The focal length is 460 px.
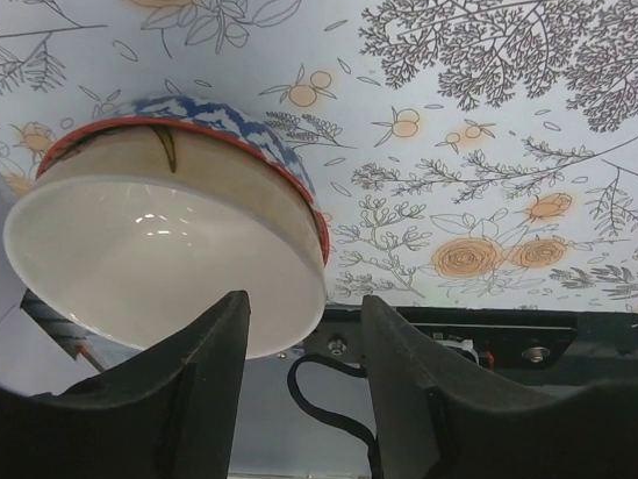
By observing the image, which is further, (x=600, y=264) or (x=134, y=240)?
(x=600, y=264)

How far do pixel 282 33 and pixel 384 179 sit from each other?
87 millimetres

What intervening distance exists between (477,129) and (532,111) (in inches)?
0.91

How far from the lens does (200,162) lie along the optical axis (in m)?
0.135

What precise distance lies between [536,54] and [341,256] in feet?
0.490

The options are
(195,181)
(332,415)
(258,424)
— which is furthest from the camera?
(258,424)

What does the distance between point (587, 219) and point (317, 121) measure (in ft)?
0.502

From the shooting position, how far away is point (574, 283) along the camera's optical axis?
286 millimetres

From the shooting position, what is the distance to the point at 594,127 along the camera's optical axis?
19.9 cm

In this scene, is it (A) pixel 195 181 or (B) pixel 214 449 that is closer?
(B) pixel 214 449

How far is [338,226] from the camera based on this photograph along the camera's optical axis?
0.848 feet

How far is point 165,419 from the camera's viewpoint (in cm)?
6.2

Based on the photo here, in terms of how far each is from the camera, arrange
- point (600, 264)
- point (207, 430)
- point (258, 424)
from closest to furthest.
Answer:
point (207, 430), point (600, 264), point (258, 424)

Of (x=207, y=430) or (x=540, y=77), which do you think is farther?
(x=540, y=77)

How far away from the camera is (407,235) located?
262mm

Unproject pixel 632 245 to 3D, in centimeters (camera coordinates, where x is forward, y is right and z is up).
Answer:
(25.5, 17.5, -0.4)

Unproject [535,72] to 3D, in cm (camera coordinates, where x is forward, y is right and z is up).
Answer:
(18.2, 8.5, 6.6)

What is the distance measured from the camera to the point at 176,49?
183 millimetres

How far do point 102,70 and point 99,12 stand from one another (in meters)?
0.026

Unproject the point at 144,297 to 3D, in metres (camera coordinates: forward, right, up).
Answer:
(0.214, -0.083, -0.027)

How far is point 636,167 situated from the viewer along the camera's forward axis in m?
0.214

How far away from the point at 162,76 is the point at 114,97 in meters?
0.027

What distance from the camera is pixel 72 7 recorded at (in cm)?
17.2
